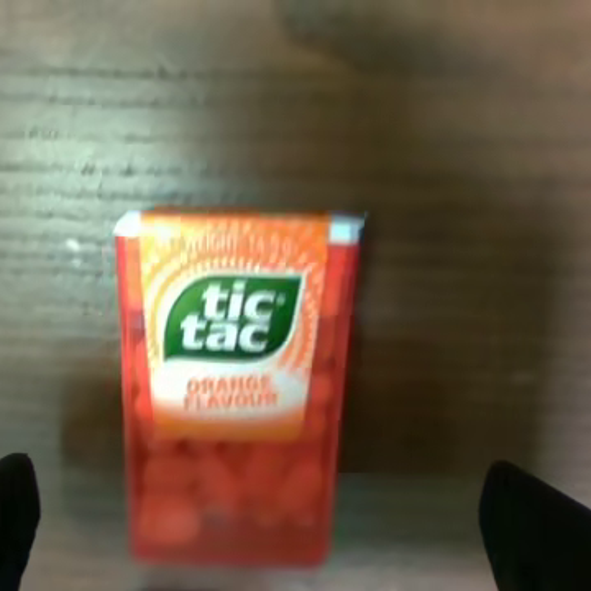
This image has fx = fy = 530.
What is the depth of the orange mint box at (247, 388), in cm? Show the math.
Real size ≈ 3.7 cm
Opposite edges: (123, 385), (341, 392)
Size in pixels = √((341 − 123)² + (392 − 385)²) = 218 px
Depth = focal length × real size / size in pixels = 530 × 3.7 / 218 = 9.0 cm
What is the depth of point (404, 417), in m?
0.102
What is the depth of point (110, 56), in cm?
8.8
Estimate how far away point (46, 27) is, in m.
0.087
